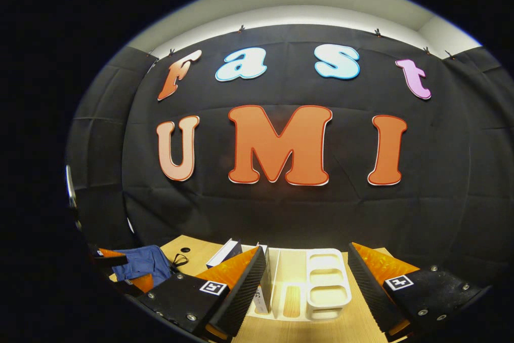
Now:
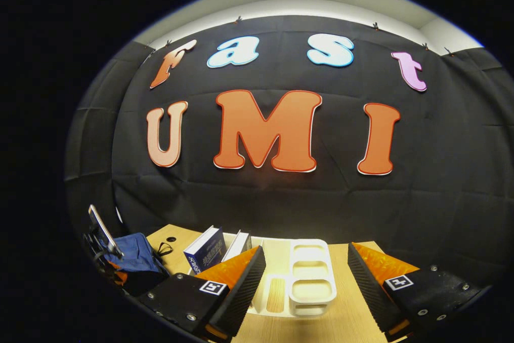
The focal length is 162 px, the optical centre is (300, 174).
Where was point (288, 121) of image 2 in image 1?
[301, 136]
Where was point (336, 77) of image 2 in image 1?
[344, 89]
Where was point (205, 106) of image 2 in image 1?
[217, 121]
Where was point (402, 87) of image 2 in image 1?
[407, 97]
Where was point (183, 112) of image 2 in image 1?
[195, 127]
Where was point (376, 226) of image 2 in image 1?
[386, 234]
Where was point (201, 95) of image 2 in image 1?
[212, 110]
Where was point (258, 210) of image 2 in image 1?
[273, 222]
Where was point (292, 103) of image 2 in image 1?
[303, 119]
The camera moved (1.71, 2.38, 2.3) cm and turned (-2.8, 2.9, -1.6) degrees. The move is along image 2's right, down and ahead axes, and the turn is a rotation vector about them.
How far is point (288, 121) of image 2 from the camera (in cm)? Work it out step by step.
Same point in image 1: (301, 136)
Lens distortion: too large to triangulate
Depth by eye ≈ 47.2 cm
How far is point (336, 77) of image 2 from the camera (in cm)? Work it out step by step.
Same point in image 1: (344, 89)
Lens distortion: too large to triangulate
Depth by eye ≈ 45.8 cm
